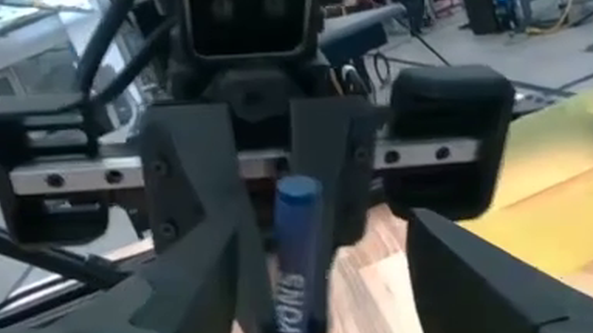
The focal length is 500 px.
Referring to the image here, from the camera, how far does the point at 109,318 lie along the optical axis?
0.198 feet

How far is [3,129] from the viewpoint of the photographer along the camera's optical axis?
0.164m

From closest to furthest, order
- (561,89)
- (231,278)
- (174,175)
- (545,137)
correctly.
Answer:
(231,278), (174,175), (545,137), (561,89)

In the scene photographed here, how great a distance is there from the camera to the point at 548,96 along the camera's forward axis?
2951 millimetres

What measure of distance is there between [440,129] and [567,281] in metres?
0.207

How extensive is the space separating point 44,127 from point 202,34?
6.4 cm

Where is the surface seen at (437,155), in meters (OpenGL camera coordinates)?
(0.053, 0.004, -0.195)

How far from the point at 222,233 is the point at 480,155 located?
0.439ft

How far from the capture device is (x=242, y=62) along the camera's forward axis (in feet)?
0.622

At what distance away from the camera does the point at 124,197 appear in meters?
0.186

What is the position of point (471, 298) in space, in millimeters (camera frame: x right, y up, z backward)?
(28, -21, -84)

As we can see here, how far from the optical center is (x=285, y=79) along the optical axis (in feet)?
0.609

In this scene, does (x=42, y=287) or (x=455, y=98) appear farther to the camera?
(x=42, y=287)

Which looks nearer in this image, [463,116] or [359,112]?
[359,112]

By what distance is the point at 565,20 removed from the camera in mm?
4215

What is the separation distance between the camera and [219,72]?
188 mm

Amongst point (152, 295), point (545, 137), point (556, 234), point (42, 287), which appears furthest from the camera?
point (42, 287)

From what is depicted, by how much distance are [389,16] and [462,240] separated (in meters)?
0.964

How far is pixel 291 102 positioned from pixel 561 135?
0.380 m

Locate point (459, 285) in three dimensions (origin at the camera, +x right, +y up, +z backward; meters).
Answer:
(0.027, -0.020, -0.087)

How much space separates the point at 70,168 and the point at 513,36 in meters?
4.883

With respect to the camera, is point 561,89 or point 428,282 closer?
point 428,282

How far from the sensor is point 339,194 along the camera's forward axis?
17.2 cm
